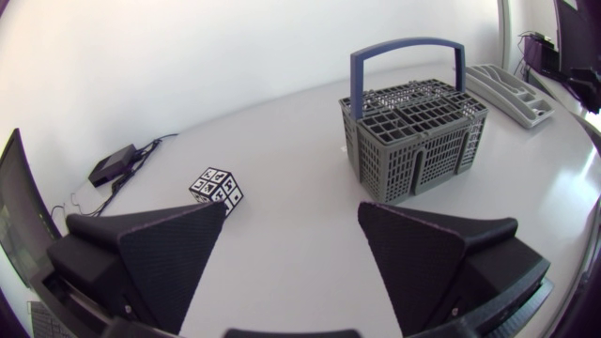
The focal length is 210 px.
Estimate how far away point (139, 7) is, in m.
0.447
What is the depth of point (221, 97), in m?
0.701
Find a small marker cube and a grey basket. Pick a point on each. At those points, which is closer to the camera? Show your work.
Small marker cube: pixel (216, 186), depth ≈ 32.6 cm
Grey basket: pixel (412, 141), depth ≈ 21.5 cm
Depths: 21.5 < 32.6
Answer: grey basket
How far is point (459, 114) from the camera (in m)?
0.230
